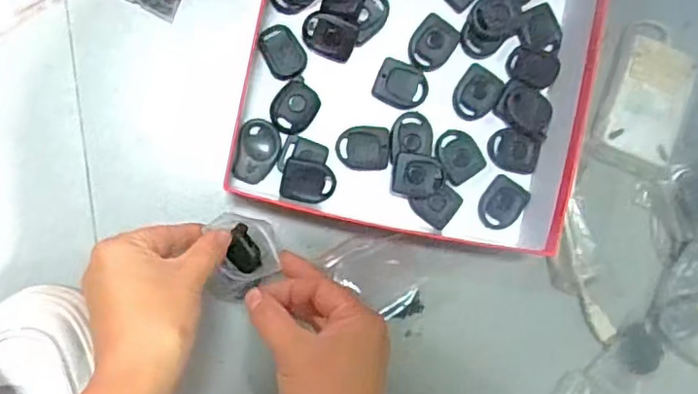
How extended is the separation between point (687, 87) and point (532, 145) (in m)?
0.137

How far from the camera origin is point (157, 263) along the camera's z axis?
12.46 inches

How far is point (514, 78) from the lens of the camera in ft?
1.528

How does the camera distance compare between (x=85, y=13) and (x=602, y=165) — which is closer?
(x=85, y=13)

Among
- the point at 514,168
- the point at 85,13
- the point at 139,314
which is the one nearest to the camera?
the point at 139,314

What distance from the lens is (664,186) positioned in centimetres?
49.4

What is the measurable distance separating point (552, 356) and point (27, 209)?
0.404 m

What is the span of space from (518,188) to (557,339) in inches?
4.84

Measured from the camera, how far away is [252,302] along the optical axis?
34.6 cm

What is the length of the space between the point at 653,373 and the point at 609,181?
0.153 metres

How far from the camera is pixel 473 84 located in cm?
46.1

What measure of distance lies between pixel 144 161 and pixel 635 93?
1.241 feet

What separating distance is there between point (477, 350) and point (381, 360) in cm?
18.3

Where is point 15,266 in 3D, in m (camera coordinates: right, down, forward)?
(-0.232, 0.048, 0.426)

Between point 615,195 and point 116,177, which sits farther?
point 615,195

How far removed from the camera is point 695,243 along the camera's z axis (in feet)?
1.598

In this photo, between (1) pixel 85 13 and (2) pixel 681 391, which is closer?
(1) pixel 85 13

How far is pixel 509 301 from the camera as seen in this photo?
0.485 m

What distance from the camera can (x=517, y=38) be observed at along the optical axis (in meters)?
0.467

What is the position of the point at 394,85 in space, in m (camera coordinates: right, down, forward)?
(0.034, -0.083, 0.459)

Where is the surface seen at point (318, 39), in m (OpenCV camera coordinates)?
(-0.022, -0.113, 0.441)

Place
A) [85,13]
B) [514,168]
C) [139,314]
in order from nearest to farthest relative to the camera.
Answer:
[139,314] < [85,13] < [514,168]

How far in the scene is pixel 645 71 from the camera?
0.482 m
